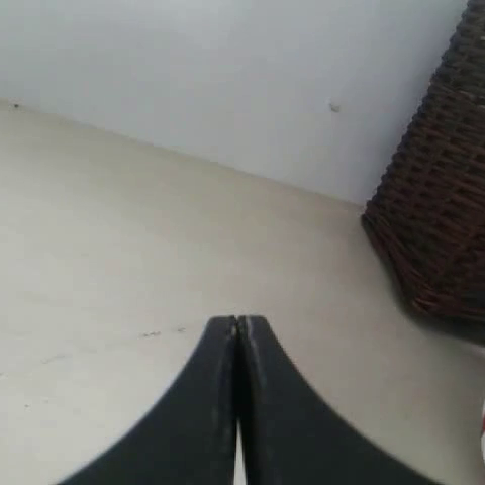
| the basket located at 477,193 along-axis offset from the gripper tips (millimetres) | 325 |
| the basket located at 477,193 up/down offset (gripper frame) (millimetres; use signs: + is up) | -62 |
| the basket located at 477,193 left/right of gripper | right |
